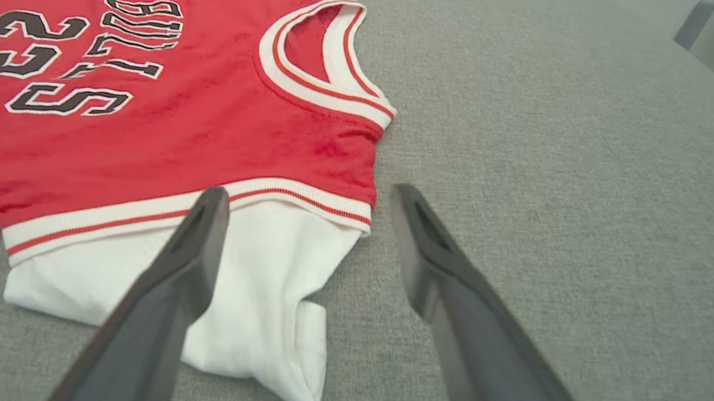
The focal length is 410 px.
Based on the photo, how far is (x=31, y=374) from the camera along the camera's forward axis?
0.14 metres

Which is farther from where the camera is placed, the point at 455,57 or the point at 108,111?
the point at 455,57

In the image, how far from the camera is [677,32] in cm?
86.8

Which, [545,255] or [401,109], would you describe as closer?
[545,255]

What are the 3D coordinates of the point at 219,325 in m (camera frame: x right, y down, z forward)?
(-0.048, 0.044, 0.142)

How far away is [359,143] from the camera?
207 mm

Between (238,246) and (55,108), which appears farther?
(55,108)

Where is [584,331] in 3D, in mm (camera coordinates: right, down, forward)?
(90, 52, 183)

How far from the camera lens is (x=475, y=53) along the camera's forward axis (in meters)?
0.30

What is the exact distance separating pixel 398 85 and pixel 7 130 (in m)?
0.23

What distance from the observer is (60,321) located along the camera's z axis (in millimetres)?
147

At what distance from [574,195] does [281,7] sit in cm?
23.5

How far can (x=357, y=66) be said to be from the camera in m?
0.26

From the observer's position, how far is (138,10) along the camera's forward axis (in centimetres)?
27.7

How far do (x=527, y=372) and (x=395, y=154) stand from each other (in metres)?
0.16

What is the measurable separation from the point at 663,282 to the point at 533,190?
65mm

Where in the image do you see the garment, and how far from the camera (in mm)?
[95,109], 204 mm

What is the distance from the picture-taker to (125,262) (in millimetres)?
151
